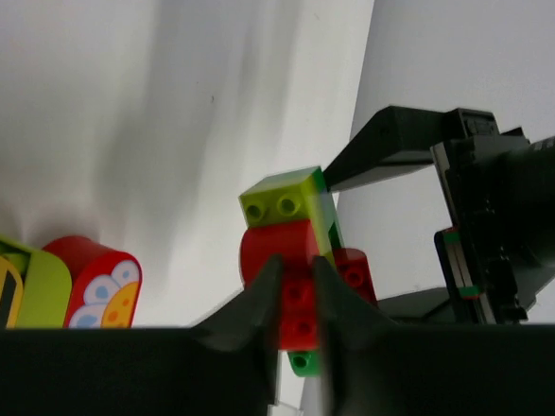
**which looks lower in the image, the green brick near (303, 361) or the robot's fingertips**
the green brick near (303, 361)

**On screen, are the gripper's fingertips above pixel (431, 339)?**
yes

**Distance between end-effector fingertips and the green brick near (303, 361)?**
approximately 6.1 cm

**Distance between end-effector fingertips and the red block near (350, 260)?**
approximately 4.7 cm

